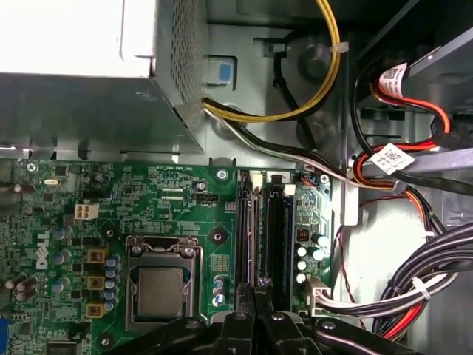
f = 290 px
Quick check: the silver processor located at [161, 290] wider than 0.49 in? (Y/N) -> Y
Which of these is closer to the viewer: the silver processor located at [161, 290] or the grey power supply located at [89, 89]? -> The grey power supply
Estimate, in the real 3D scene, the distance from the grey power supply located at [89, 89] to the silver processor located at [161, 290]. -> 15.8 cm
